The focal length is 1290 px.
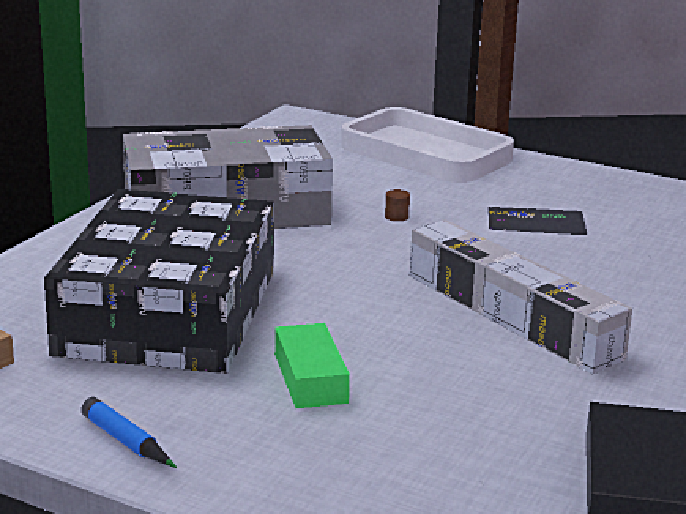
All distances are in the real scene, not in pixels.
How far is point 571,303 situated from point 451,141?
17.90 inches

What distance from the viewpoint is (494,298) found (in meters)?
0.972

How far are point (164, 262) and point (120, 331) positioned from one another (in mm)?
58

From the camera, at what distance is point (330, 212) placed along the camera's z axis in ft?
3.718

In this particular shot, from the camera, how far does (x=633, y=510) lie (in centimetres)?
73.6

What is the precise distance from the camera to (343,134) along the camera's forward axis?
1.316 meters

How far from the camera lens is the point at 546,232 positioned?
3.729 feet

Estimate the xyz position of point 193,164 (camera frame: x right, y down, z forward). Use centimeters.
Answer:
(-12.7, -7.8, 108.9)

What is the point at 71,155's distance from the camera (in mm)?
2644

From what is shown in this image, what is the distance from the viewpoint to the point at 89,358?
90.8 cm

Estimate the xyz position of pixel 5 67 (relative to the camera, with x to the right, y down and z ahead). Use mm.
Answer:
(-626, -352, 2384)

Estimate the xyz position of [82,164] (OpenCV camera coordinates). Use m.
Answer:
(-0.542, -0.192, 2.684)

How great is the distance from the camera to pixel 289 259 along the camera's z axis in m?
1.072

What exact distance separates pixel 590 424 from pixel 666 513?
85mm

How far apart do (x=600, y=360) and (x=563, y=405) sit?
5.7 centimetres

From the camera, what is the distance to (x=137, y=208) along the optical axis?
1.001 metres
